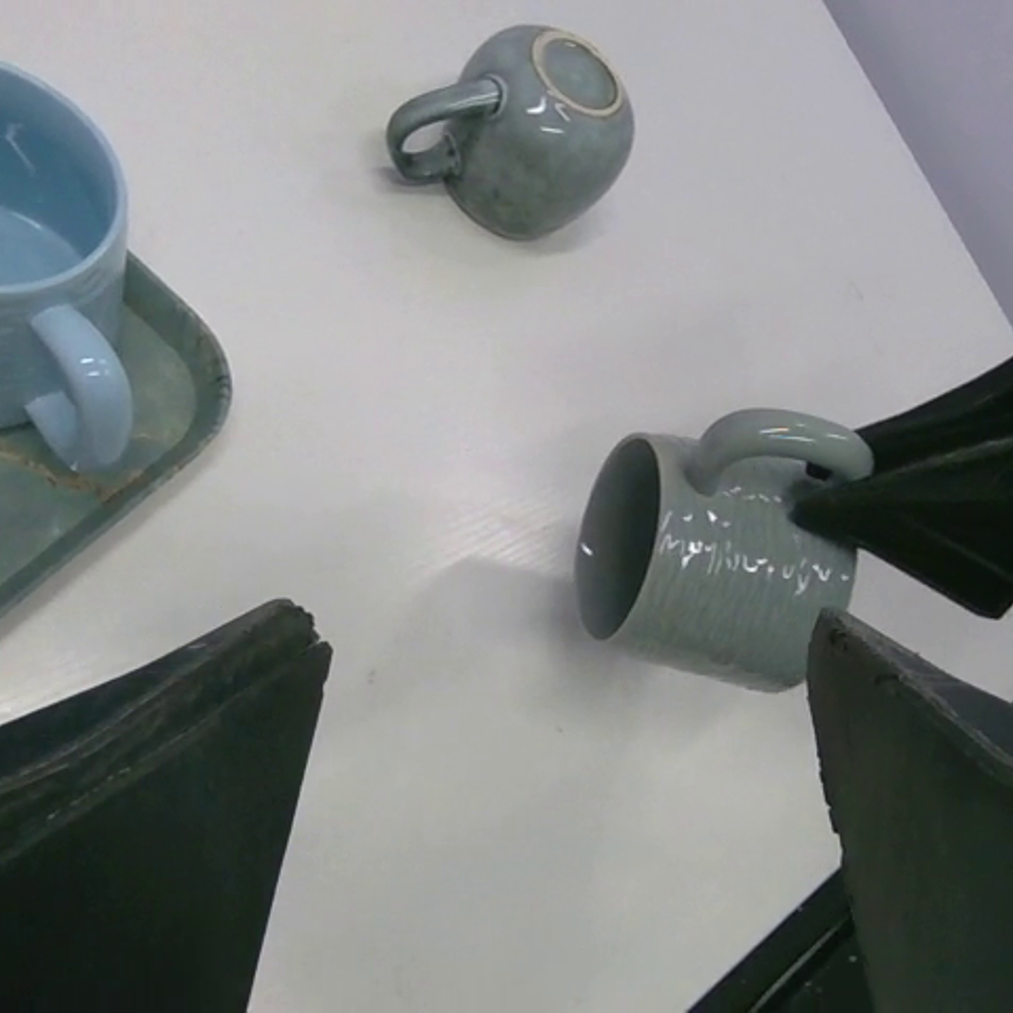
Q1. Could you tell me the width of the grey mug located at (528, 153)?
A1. Looks like 10.3 cm.

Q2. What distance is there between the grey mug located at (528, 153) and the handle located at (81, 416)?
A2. That's roughly 25.0 cm.

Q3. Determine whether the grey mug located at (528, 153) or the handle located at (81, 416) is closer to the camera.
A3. The handle is nearer.

